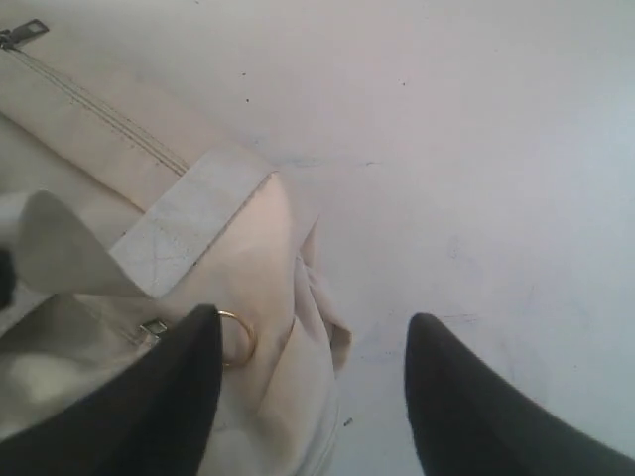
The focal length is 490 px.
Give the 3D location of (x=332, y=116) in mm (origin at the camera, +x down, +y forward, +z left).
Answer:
(-80, 379, -13)

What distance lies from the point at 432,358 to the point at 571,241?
309 mm

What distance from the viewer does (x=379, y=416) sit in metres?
0.333

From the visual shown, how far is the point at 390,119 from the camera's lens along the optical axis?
37.9 centimetres

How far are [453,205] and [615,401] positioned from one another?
0.171 metres

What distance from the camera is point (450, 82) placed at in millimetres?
386

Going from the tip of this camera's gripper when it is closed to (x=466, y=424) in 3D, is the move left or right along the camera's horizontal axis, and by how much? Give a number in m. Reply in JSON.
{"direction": "right", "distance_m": 0.025}

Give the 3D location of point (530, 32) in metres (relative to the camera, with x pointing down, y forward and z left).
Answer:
(-0.150, 0.397, -0.172)

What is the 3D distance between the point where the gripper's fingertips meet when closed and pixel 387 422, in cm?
24.1

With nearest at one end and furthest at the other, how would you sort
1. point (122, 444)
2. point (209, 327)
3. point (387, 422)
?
point (122, 444)
point (209, 327)
point (387, 422)

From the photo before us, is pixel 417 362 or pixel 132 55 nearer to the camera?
pixel 417 362

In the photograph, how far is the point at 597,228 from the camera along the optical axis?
363mm

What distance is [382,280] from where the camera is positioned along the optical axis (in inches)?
13.91

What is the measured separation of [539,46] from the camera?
39.4 cm

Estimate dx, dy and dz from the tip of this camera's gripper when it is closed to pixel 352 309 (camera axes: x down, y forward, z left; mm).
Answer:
(33, 228, -26)

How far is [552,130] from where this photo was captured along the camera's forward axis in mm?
379

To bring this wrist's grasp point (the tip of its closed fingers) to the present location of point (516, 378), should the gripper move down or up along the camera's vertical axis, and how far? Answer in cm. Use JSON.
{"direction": "down", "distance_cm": 7.7}

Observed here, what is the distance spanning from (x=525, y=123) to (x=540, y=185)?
51mm

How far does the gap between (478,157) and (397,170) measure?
0.063 m

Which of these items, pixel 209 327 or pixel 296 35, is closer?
pixel 209 327

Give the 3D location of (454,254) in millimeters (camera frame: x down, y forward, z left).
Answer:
(26, 358, -101)

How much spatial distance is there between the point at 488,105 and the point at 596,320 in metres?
0.176

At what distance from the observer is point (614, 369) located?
341 millimetres

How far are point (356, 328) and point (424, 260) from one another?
0.229 ft

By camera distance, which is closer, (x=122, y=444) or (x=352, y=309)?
(x=122, y=444)

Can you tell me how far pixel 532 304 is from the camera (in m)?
0.350

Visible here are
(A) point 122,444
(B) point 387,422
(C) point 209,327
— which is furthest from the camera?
(B) point 387,422
